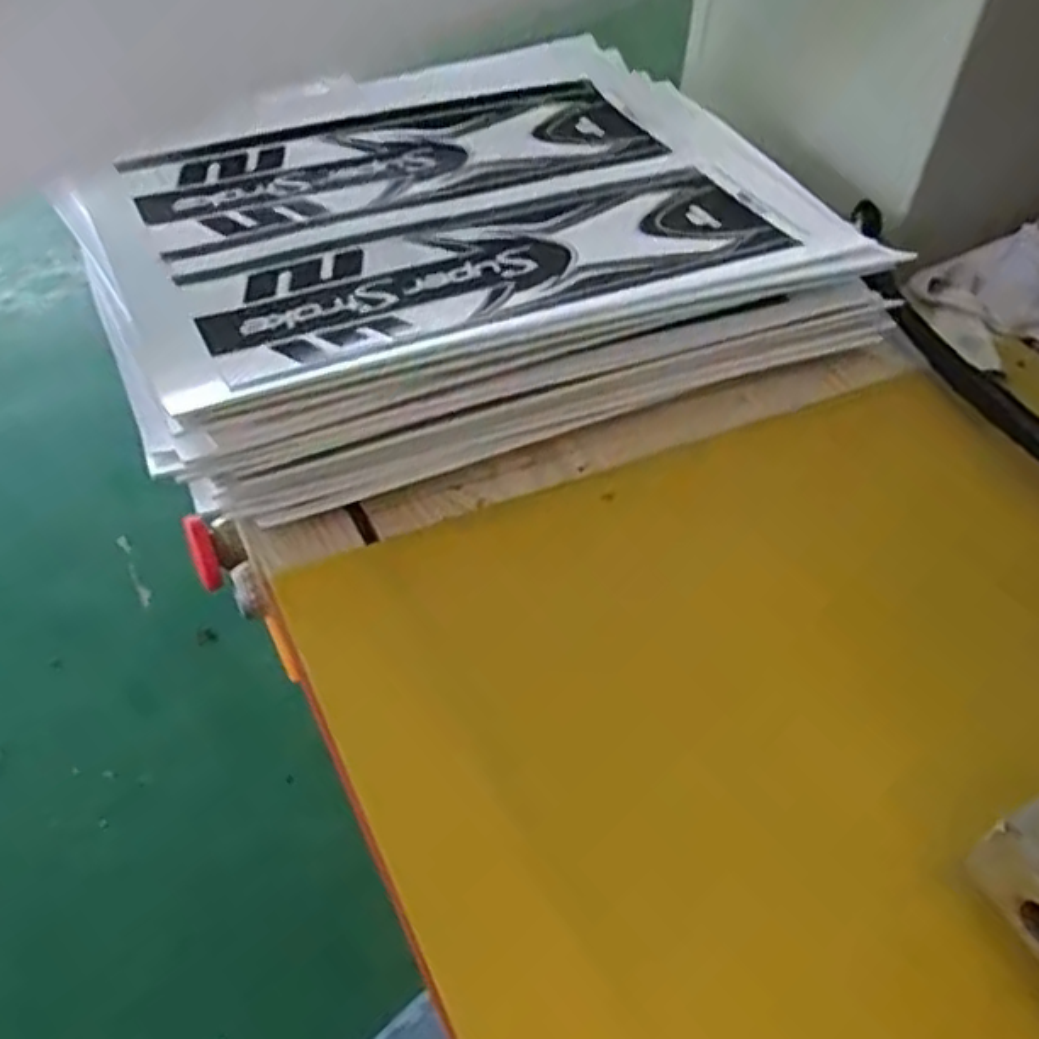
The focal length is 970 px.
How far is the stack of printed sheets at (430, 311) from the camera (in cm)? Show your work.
Endpoints: (151, 474), (881, 245)
Real size ≈ 37.6 cm
Size in the image = √((881 - 151)² + (474 - 245)²) = 765 px
Distance from the camera = focal length × real size / size in the image = 970 × 37.6 / 765 = 47.7 cm
